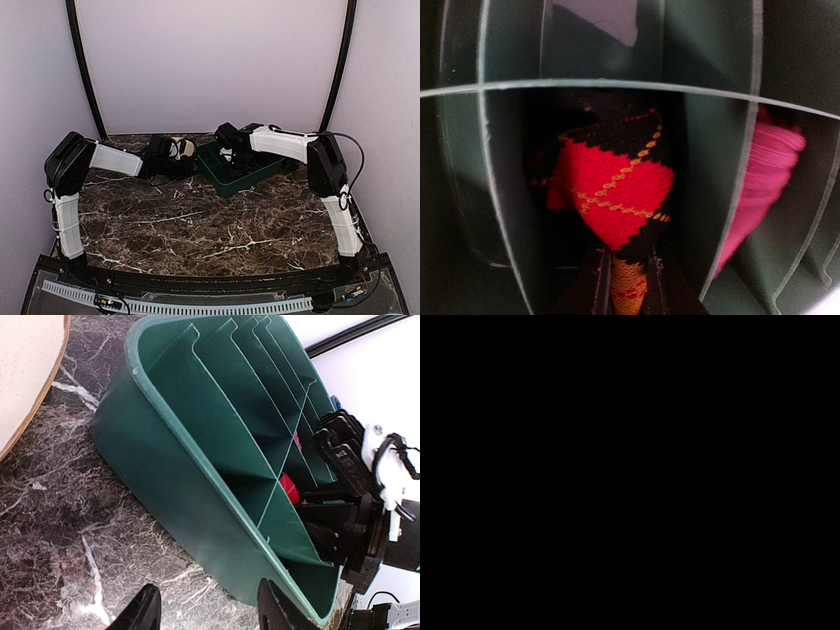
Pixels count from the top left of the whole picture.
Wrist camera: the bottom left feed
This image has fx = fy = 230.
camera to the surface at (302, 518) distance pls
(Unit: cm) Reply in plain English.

In this image, the depth of the surface at (302, 518) is roughly 18.8 centimetres.

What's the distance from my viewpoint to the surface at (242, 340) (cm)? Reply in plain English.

The surface at (242, 340) is at a depth of 20.3 centimetres.

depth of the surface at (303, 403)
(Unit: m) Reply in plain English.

The distance from the camera to the surface at (303, 403) is 0.248 metres.

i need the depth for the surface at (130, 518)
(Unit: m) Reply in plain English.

Along the camera's viewing axis, the surface at (130, 518) is 0.144 metres out.

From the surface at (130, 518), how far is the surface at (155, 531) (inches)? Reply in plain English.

A straight line from the surface at (130, 518) to the surface at (155, 531) would be 0.8 inches long.

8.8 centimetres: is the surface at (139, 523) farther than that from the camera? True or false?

true

